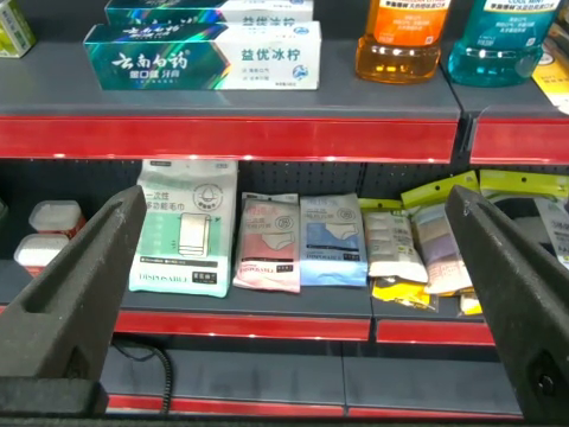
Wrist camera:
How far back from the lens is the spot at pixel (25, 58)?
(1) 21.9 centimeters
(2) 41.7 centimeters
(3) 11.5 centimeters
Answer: (2)
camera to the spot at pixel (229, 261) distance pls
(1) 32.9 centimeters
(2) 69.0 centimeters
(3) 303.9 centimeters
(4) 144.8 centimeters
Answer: (2)
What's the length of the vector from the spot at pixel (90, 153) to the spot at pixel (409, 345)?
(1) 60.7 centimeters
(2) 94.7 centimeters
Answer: (2)
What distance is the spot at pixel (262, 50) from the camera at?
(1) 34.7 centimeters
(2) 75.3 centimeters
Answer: (1)
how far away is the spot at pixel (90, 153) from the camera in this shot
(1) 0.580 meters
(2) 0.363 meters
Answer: (2)
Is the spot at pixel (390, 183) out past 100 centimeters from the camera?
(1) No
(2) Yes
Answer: (1)
